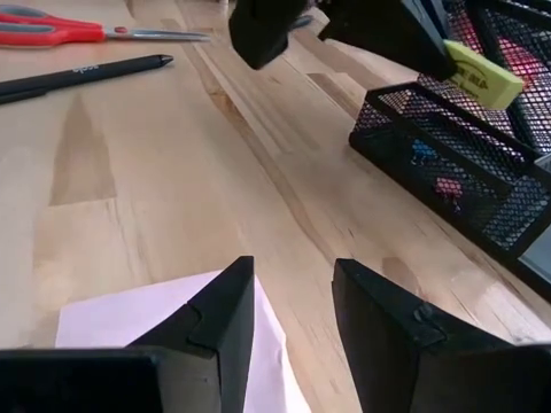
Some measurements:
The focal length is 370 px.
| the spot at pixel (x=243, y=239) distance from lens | 180 mm |
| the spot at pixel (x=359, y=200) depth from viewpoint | 220 mm |
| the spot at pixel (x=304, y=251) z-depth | 182 mm |
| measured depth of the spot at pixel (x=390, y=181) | 240 mm |
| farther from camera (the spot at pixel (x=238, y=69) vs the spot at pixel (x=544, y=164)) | The spot at pixel (x=238, y=69) |
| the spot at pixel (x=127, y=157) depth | 210 mm |
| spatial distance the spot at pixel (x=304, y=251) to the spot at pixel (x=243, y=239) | 30 mm |
